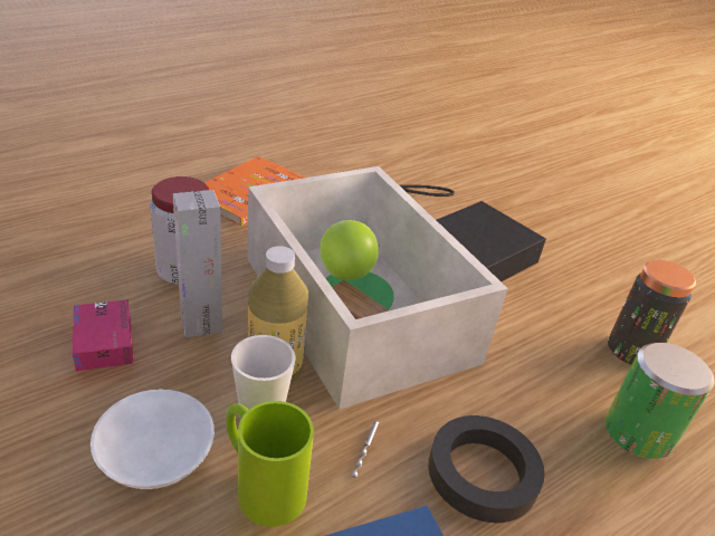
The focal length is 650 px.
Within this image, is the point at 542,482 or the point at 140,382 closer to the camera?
the point at 542,482

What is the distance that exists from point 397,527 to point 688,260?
0.714m

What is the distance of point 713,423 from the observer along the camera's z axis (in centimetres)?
78.4

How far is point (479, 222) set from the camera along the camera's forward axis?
0.999 m

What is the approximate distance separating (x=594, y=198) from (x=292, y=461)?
2.793 feet

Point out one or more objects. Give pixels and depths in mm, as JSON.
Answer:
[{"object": "cup", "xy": [261, 364], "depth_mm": 700}, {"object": "box", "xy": [102, 335], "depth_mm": 740}, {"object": "can", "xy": [658, 400], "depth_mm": 679}]

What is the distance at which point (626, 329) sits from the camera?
2.719 feet

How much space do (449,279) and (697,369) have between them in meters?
0.283

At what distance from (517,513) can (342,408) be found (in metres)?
0.210

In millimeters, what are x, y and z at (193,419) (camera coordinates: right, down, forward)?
(-171, 158, 675)

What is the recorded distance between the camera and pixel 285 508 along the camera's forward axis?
1.955 feet

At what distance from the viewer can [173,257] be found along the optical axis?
83.9 centimetres

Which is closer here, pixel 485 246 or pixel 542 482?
pixel 542 482

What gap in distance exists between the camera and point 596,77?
5.662 feet

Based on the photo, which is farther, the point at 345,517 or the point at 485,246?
the point at 485,246

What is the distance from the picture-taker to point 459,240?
37.53 inches

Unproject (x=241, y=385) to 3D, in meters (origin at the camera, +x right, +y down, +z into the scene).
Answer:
(-0.116, 0.118, 0.650)

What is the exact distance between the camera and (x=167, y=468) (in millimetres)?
639
